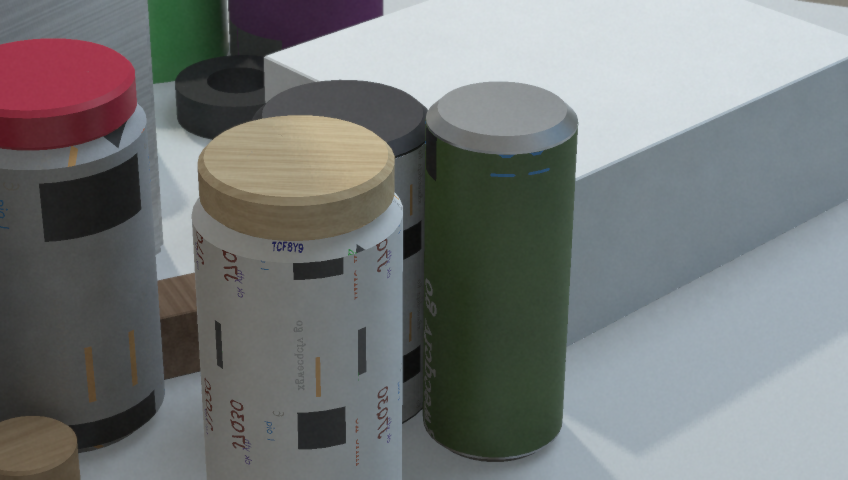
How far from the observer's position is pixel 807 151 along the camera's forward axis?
2.783ft

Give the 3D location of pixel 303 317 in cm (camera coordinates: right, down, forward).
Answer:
(-3.7, 2.4, 58.3)

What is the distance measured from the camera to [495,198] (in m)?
0.65

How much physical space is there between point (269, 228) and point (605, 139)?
0.23m

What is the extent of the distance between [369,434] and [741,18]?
0.35 m

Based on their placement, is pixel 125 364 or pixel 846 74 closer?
pixel 125 364

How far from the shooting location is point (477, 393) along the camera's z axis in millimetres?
685

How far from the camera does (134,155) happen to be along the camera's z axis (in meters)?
0.67

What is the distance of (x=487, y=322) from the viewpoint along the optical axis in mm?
670

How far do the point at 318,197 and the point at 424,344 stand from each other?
14.5 cm

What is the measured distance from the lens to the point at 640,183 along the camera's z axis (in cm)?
76.8

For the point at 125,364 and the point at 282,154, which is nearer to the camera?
the point at 282,154

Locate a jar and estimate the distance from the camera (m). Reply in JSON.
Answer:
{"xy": [299, 302], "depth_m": 0.580}

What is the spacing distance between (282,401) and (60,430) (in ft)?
0.39

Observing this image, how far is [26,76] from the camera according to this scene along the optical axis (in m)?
0.66

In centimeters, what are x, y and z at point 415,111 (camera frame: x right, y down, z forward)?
(-0.3, -4.6, 68.4)

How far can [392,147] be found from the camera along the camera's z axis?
662mm

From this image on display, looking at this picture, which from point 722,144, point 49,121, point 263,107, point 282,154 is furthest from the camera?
point 722,144
